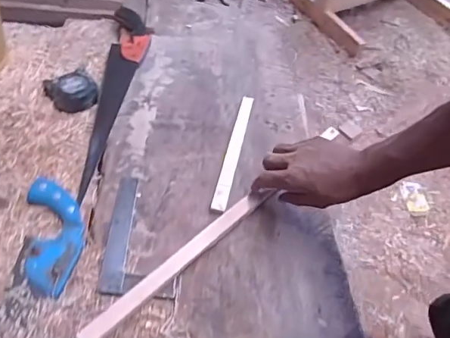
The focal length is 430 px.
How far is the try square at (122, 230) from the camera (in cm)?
61.4
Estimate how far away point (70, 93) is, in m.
0.772
